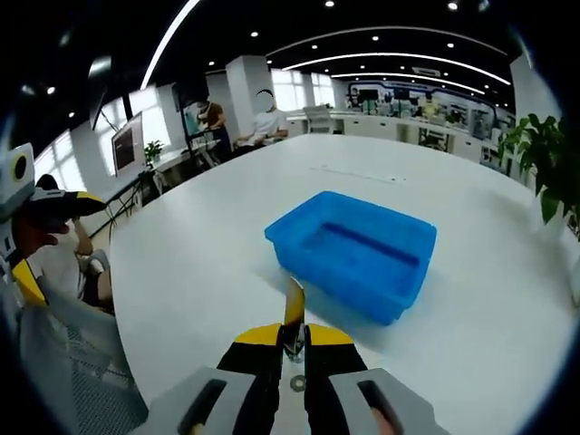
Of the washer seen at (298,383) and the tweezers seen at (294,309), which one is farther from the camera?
washer

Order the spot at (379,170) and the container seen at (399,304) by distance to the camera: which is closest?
container seen at (399,304)

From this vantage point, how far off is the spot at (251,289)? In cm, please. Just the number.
21.7

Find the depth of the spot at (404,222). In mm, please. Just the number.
201

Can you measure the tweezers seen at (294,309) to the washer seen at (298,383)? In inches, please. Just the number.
3.9

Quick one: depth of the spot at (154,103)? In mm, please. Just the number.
2525

